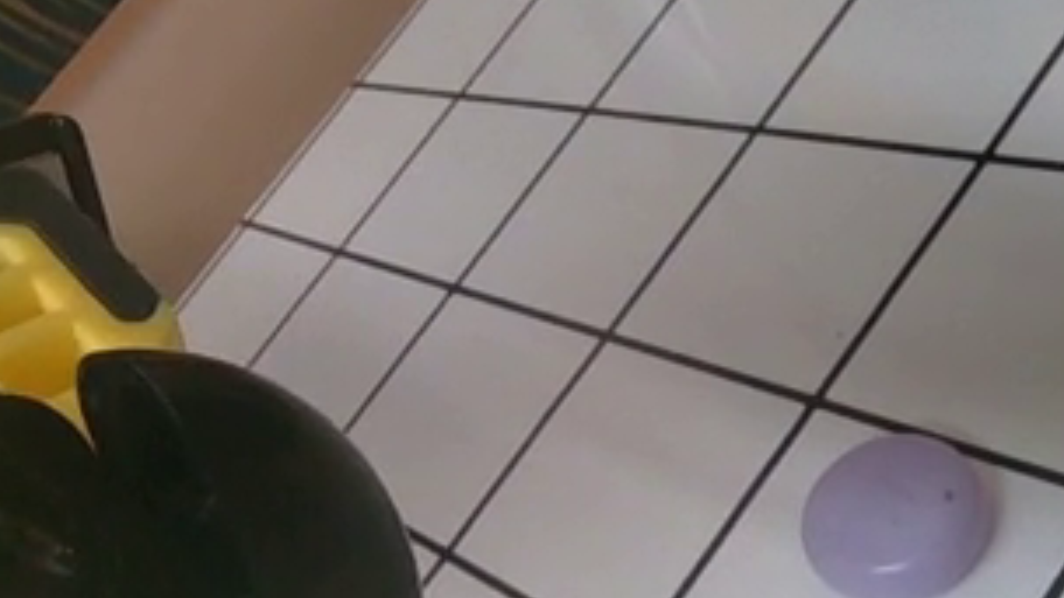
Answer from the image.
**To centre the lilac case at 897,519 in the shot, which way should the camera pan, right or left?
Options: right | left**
right

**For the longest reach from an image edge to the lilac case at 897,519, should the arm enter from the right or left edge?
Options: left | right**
left

